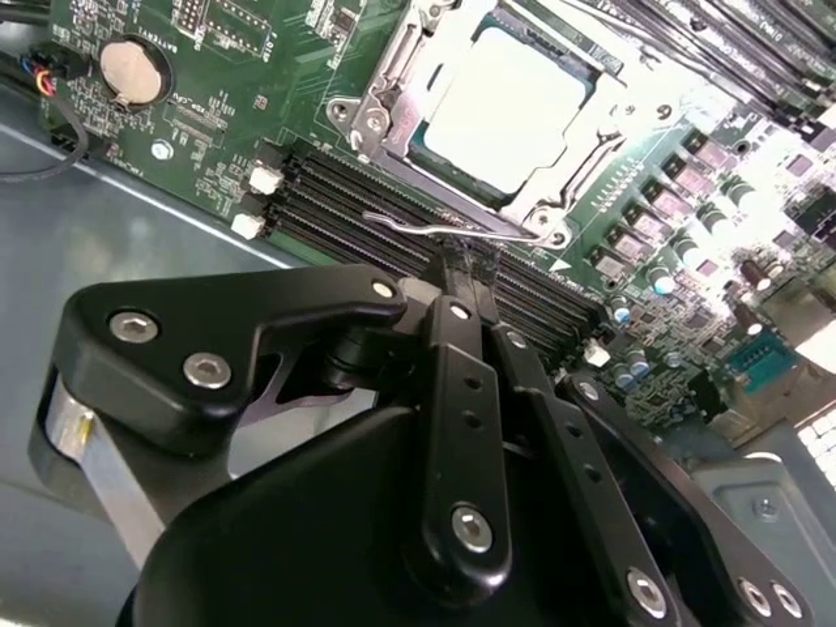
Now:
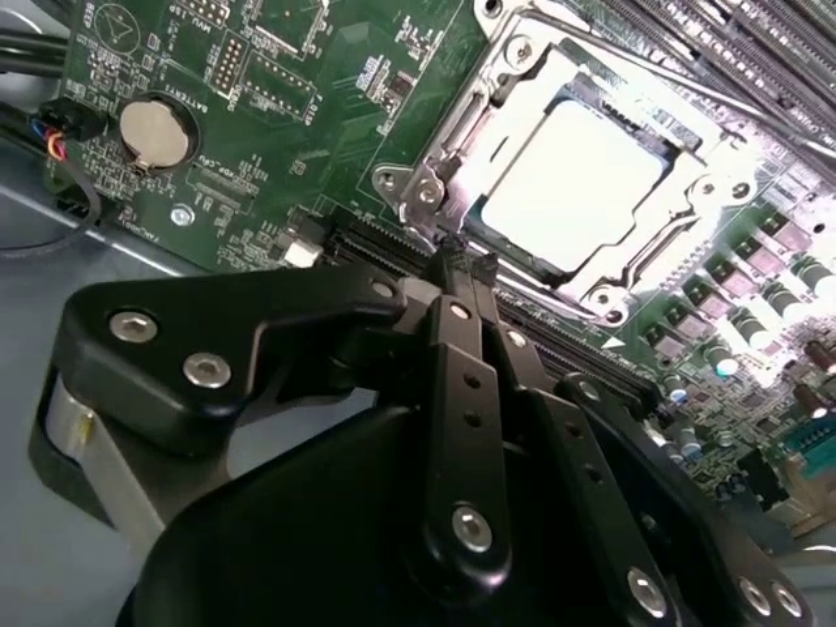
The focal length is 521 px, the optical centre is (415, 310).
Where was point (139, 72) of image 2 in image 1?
[114, 16]
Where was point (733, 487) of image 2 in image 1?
[684, 408]
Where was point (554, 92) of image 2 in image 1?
[479, 19]
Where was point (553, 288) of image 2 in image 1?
[496, 210]
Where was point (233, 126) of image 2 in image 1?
[200, 64]
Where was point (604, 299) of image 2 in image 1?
[544, 220]
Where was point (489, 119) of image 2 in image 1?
[423, 48]
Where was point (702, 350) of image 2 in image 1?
[643, 272]
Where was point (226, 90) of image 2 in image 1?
[192, 31]
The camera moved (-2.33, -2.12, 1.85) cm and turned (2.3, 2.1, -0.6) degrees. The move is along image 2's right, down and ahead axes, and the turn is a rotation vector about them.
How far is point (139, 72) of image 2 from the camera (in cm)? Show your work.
In image 1: (114, 16)
Lens distortion: small
Without the rotation = (114, 16) rotated by (-2.3, -2.1, 0.6) degrees = (98, 34)
Disparity in x = 98 - 139 = -41 px
Pixels from centre = 98 - 415 = -317 px
Depth = (focal length · move right - pixels from centre · move ahead) / disparity = (521 · (-2.33) - (-317) · 1.85) / (-41) = (-1213.93 - (-586.45)) / (-41) = -627.48 / (-41) = 15.3 cm
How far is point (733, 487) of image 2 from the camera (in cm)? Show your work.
In image 1: (684, 408)
Lens distortion: small
Without the rotation = (684, 408) rotated by (-2.3, -2.1, 0.6) degrees = (661, 431)
Disparity in x = 661 - 733 = -72 px
Pixels from centre = 661 - 415 = 246 px
Depth = (focal length · move right - pixels from centre · move ahead) / disparity = (521 · (-2.33) - 246 · 1.85) / (-72) = (-1213.93 - 455.1) / (-72) = -1669.03 / (-72) = 23.2 cm
